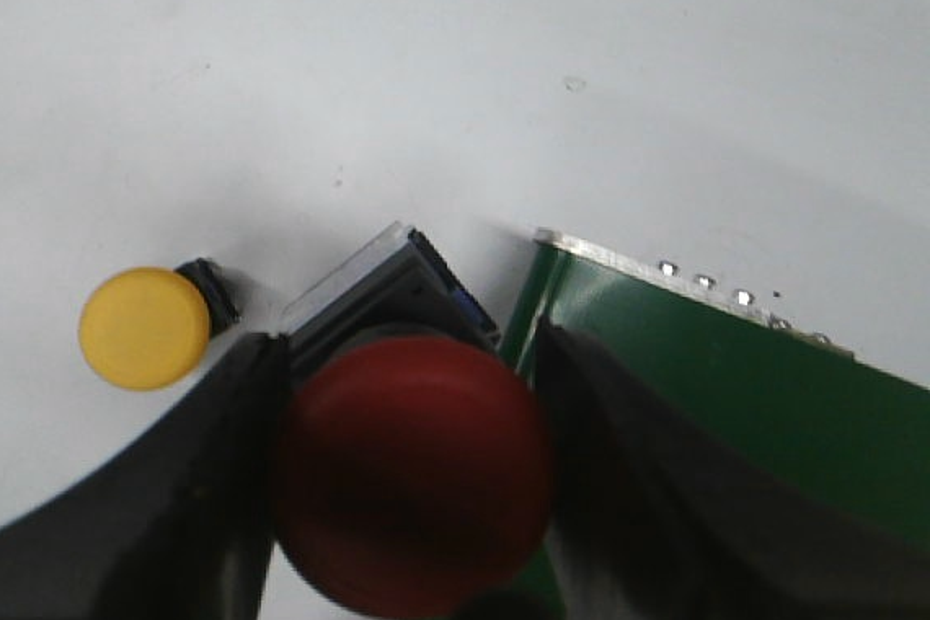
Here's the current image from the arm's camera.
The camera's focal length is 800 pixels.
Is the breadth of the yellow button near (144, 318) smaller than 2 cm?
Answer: No.
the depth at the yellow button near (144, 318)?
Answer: It's roughly 24.2 cm from the lens.
